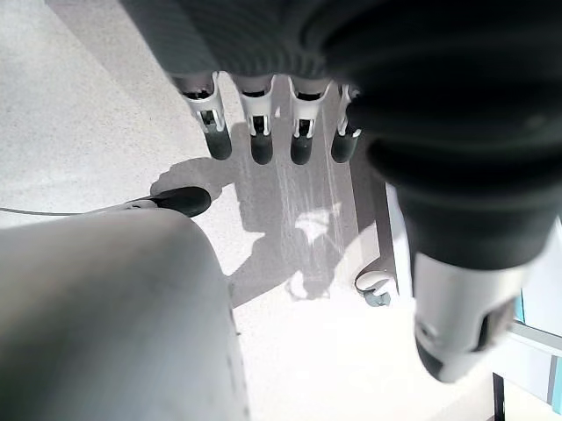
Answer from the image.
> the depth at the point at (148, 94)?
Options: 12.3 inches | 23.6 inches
23.6 inches
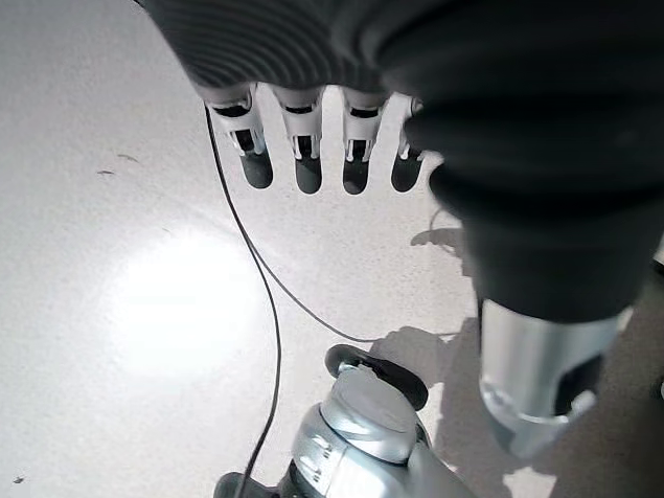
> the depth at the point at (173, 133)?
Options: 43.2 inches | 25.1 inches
25.1 inches
